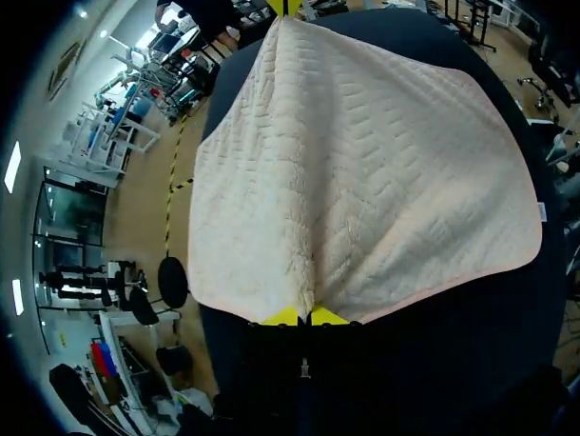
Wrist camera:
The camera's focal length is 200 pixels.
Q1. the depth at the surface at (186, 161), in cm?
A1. It's about 162.3 centimeters away.

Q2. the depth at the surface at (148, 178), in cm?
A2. It's about 195.2 centimeters away.

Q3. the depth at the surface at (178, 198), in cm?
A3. It's about 156.7 centimeters away.

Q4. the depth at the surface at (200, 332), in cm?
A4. It's about 117.8 centimeters away.

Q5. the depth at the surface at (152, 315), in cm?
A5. It's about 78.6 centimeters away.

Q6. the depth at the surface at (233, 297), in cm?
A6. It's about 24.0 centimeters away.

